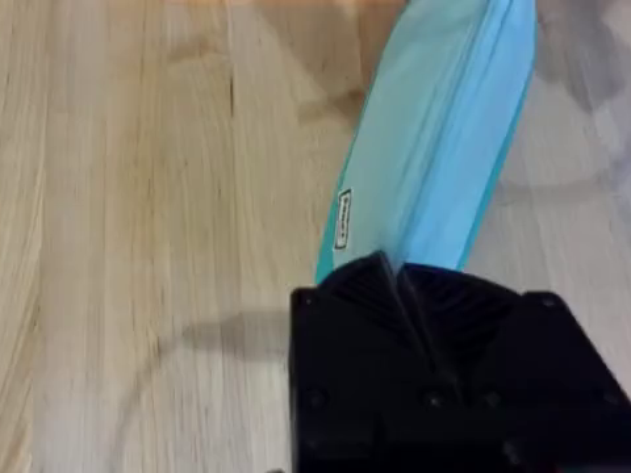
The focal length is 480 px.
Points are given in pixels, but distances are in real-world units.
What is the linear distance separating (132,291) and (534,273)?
24.8cm

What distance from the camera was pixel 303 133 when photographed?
32.3 centimetres

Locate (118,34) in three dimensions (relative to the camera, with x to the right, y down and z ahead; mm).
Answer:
(-149, -153, 356)

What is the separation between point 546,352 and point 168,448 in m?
0.23

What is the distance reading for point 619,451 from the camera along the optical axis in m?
0.09

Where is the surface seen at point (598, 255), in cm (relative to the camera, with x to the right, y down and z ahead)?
(16.4, 1.1, 29.0)

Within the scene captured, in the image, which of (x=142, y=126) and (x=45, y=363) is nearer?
(x=45, y=363)

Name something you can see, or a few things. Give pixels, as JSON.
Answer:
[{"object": "bag", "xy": [442, 132]}]

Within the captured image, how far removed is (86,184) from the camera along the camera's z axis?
0.33 m

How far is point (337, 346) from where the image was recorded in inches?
4.85

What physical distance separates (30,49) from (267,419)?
32.9 centimetres

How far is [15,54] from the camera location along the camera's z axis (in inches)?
14.14

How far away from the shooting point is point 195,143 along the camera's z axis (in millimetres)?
327

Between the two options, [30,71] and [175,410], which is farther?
[30,71]

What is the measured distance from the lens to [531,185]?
0.30 metres

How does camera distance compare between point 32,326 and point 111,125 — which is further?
point 111,125

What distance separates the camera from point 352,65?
0.33 meters
